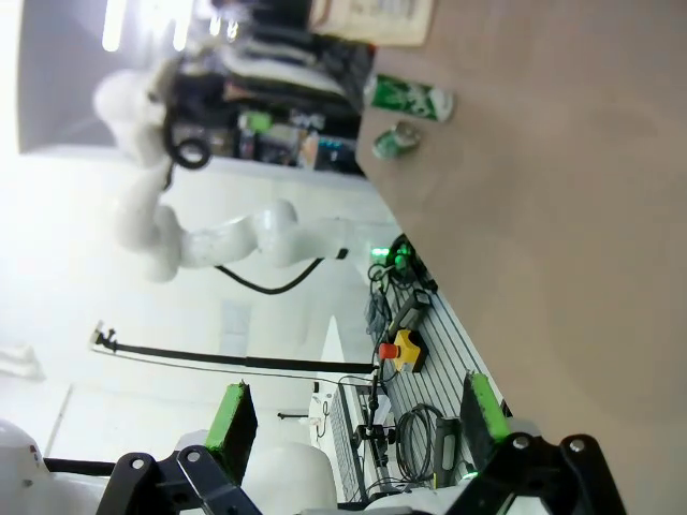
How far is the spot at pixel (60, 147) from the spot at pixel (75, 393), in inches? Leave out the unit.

65.5

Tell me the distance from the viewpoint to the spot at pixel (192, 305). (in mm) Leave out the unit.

2084

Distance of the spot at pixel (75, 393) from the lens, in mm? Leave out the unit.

2196

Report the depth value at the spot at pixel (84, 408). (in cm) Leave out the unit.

213.2

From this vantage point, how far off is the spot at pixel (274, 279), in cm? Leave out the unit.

208.1

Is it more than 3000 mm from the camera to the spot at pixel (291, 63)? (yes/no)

No.

